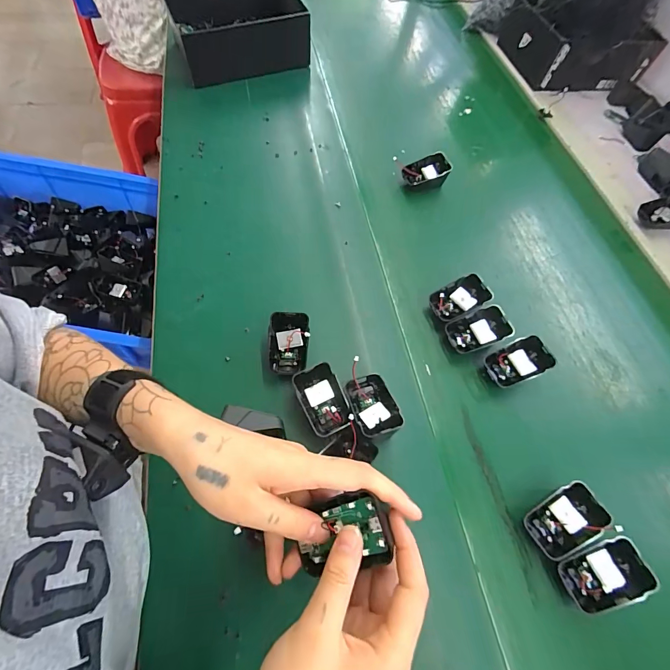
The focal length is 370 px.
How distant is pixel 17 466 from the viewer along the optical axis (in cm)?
19.6

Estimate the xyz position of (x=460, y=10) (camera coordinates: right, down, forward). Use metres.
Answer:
(0.324, -0.845, 0.952)

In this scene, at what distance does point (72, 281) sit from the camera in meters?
0.675

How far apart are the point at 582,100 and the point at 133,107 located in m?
1.200

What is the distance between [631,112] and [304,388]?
868 mm

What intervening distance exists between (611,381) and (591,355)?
36 millimetres

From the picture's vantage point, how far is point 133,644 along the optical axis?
0.985 ft

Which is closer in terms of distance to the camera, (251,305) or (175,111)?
(251,305)

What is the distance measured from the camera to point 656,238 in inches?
23.24

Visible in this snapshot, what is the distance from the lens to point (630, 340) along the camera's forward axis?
1.634 ft

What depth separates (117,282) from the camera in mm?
658

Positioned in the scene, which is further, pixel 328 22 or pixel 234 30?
pixel 328 22

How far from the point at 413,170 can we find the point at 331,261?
220mm

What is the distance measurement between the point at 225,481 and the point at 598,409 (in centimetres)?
42.9

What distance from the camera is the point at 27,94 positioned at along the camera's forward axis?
177.5cm

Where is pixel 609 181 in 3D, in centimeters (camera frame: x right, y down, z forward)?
(47.0, -26.5, 64.9)

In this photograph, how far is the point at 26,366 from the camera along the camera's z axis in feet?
0.907

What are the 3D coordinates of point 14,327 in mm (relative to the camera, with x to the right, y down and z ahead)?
(-243, -6, 268)

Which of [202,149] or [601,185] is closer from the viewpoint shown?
[202,149]

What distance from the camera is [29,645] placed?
0.587 feet

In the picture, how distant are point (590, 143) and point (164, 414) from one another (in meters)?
0.852

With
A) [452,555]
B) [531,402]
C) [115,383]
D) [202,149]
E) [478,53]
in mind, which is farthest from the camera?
[478,53]

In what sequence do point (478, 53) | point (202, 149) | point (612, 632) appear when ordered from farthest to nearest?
point (478, 53) > point (612, 632) > point (202, 149)
